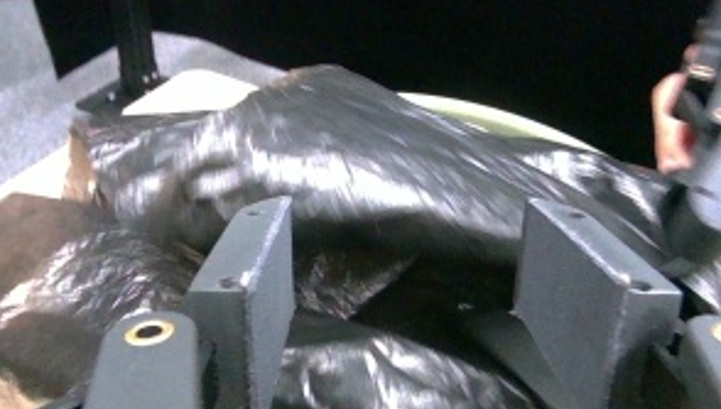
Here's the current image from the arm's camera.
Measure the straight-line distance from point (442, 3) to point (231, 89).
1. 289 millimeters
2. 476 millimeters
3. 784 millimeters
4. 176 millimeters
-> 3
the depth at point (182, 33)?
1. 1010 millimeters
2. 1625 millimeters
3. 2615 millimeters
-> 2
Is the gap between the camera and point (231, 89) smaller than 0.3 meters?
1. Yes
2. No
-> 2
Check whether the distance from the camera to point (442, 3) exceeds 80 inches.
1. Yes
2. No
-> 2
